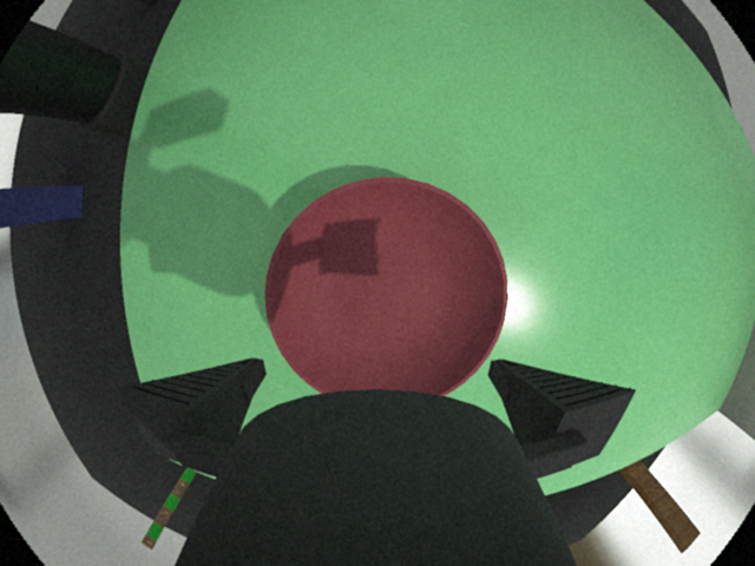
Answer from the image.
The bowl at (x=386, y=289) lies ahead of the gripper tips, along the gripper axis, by 8 centimeters.
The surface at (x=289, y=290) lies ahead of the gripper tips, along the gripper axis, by 6 centimeters.
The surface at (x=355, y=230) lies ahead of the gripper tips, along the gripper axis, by 8 centimeters.
